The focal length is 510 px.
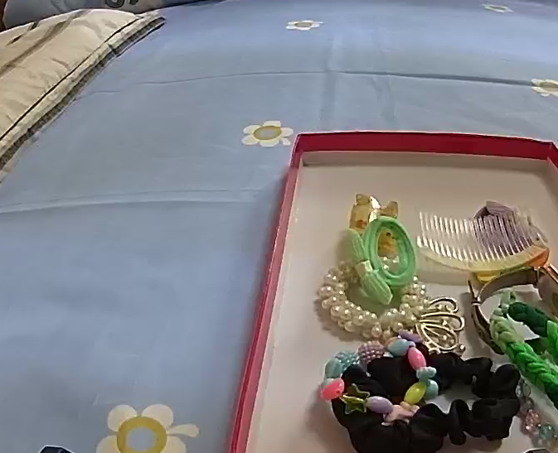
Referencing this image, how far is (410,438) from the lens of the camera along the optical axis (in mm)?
197

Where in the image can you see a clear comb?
[470, 243]

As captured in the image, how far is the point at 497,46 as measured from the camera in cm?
60.0

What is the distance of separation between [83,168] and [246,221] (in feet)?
0.638

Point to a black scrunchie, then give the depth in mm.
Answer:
(429, 417), 204 mm

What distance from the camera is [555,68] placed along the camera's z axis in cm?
54.5

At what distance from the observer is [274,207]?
14.63 inches

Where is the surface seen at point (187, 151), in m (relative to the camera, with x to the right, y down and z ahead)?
(-0.082, -0.069, 0.456)

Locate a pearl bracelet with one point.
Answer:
(362,306)

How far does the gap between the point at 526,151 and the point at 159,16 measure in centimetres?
64.6

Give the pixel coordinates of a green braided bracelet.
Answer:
(549, 363)

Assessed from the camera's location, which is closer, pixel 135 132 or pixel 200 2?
pixel 135 132

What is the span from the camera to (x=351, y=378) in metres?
0.227

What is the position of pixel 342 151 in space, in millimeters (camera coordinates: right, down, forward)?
(50, -62, 413)

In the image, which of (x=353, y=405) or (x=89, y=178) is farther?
(x=89, y=178)

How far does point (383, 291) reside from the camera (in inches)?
10.64

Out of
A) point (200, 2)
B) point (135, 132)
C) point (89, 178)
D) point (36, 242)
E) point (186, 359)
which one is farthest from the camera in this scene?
point (200, 2)

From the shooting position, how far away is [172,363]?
266mm

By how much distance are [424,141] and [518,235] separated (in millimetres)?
123

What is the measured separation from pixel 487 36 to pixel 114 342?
0.613 m

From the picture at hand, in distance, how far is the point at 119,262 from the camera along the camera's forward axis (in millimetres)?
343

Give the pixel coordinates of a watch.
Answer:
(536, 293)
